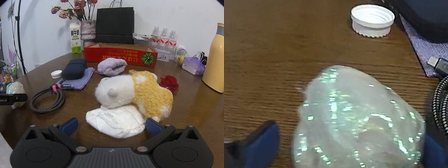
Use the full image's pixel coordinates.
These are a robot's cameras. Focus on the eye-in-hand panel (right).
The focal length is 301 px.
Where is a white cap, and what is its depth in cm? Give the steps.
Position in the image: (372, 20)
Edges: (351, 21), (394, 21)
Span in the image = 394 - 351 = 43 px
True span ≈ 4.0 cm
Depth = focal length · true span / span in the image = 301 · 4.0 / 43 = 28.0 cm
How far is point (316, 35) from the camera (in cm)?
27.7
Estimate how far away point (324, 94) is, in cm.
12.3
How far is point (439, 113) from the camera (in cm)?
17.6
